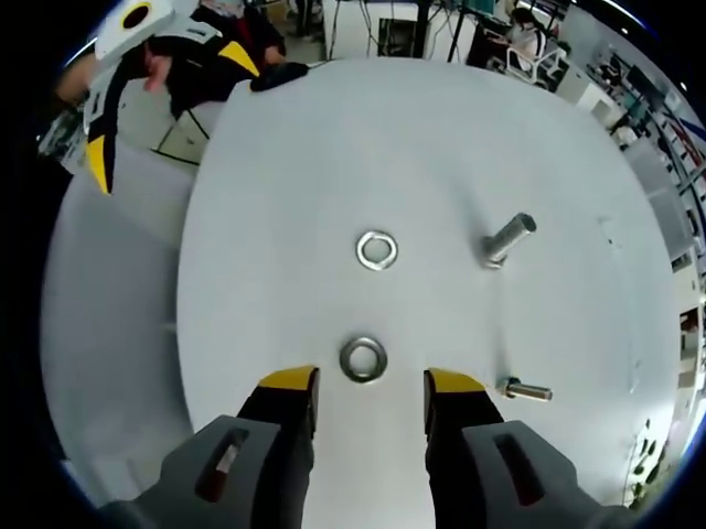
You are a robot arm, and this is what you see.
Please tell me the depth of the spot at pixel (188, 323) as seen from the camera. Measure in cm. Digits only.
17.1
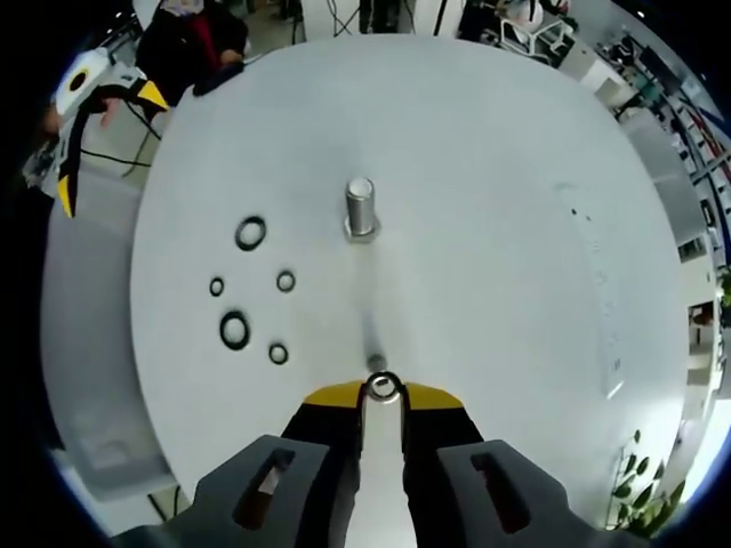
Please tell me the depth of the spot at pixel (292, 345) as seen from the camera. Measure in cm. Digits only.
18.7
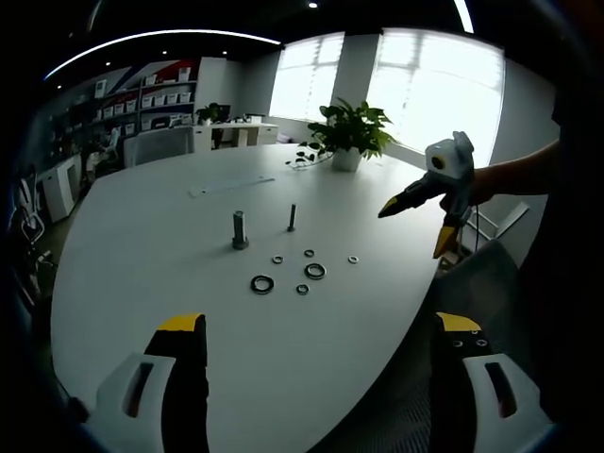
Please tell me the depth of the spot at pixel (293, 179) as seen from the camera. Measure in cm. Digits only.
69.9
